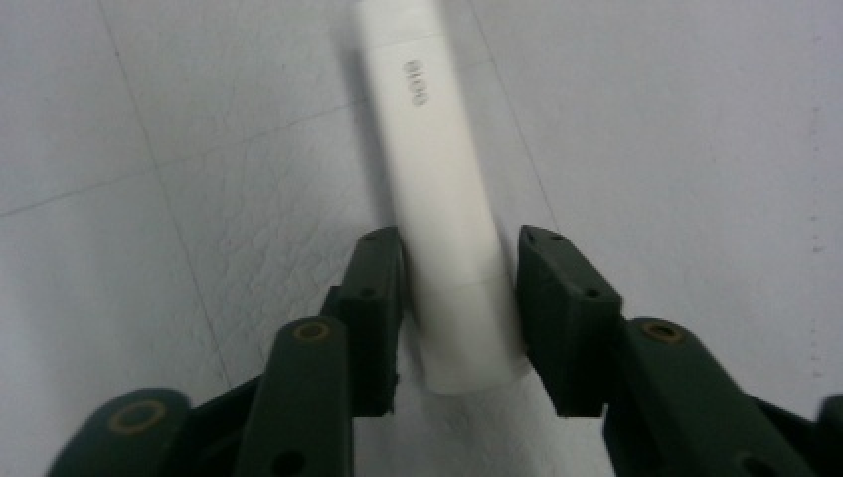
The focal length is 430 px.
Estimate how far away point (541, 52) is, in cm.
11.9
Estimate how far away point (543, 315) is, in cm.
7.8
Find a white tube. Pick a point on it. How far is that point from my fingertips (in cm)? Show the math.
Where the fingertips would meet: pixel (455, 263), depth ≈ 11.2 cm
White tube: pixel (460, 285), depth ≈ 8.5 cm
Ahead = object depth − fingertip depth = 8.5 − 11.2 = -2.7 cm
Right of the fingertips ≈ -0.1 cm
Down from the fingertips ≈ 0.3 cm
Straight-line distance = √(ahead² + right² + down²) = √((-2.7)² + (-0.1)² + 0.3²) = 2.7 cm
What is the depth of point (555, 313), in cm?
7.4
